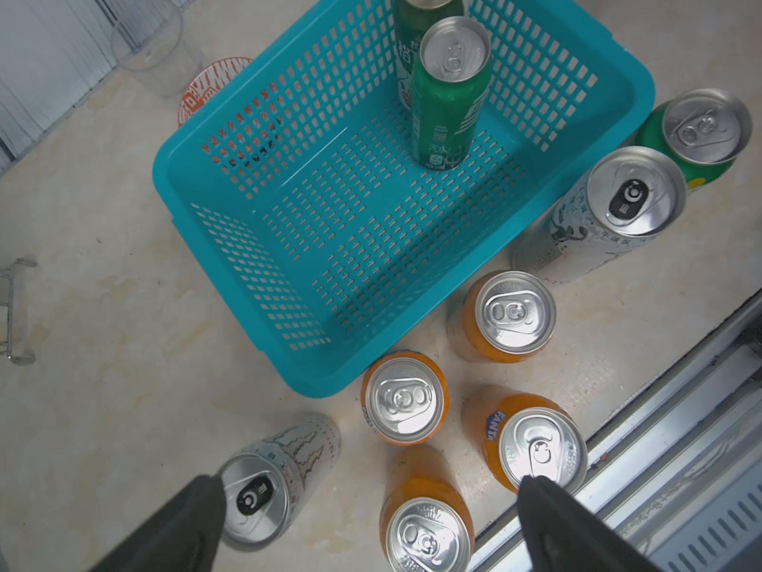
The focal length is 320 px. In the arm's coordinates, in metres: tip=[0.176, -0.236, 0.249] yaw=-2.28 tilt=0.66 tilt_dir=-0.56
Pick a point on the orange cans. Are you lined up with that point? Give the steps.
Orange cans: pixel (406, 399)
Spot straight below the gripper: (381, 414)
Gap right in the picture ≈ 0.017 m
Gap up in the picture ≈ 0.009 m
Picture right, in the arm's axes = (cos(yaw), sin(yaw)) = (cos(-2.28), sin(-2.28)) = (-0.651, -0.759)
Picture up, in the arm's axes = (-sin(yaw), cos(yaw)) = (0.759, -0.651)
Move = gap right · picture right + gap up · picture up = 0.017 · (-0.651, -0.759) + 0.009 · (0.759, -0.651) = (-0.004, -0.019) m
Goal = tip + move = (0.176, -0.236) + (-0.004, -0.019) = (0.172, -0.255) m
Length of the move = √((-0.004)² + (-0.019)²) = 0.019 m
Lined up (within 0.02 m)? 0.019 < 0.02, so yes
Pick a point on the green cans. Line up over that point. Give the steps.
Green cans: pixel (446, 98)
Spot straight below the gripper: (381, 414)
Gap right in the picture ≈ 0.055 m
Gap up in the picture ≈ 0.223 m
Picture right, in the arm's axes = (cos(yaw), sin(yaw)) = (cos(-2.28), sin(-2.28)) = (-0.651, -0.759)
Picture up, in the arm's axes = (-sin(yaw), cos(yaw)) = (0.759, -0.651)
Move = gap right · picture right + gap up · picture up = 0.055 · (-0.651, -0.759) + 0.223 · (0.759, -0.651) = (0.133, -0.187) m
Goal = tip + move = (0.176, -0.236) + (0.133, -0.187) = (0.309, -0.423) m
Length of the move = √(0.133² + (-0.187)²) = 0.229 m
Already lined up (within 0.02 m)? 0.229 ≥ 0.02, so no
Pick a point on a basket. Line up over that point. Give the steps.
Basket: pixel (234, 253)
Spot straight below the gripper: (381, 414)
Gap right in the picture ≈ -0.136 m
Gap up in the picture ≈ 0.125 m
Picture right, in the arm's axes = (cos(yaw), sin(yaw)) = (cos(-2.28), sin(-2.28)) = (-0.651, -0.759)
Picture up, in the arm's axes = (-sin(yaw), cos(yaw)) = (0.759, -0.651)
Move = gap right · picture right + gap up · picture up = -0.136 · (-0.651, -0.759) + 0.125 · (0.759, -0.651) = (0.183, 0.022) m
Goal = tip + move = (0.176, -0.236) + (0.183, 0.022) = (0.359, -0.214) m
Length of the move = √(0.183² + 0.022²) = 0.184 m
Already lined up (within 0.02 m)? 0.184 ≥ 0.02, so no
